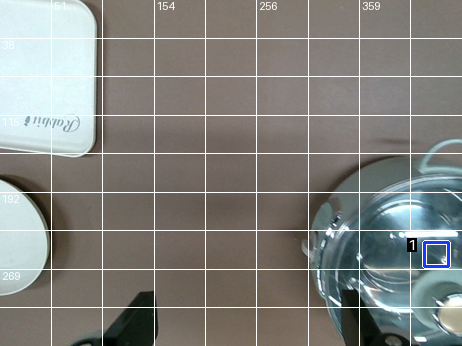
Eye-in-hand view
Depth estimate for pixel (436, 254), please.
Around 16.3 in

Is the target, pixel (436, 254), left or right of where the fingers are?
Right

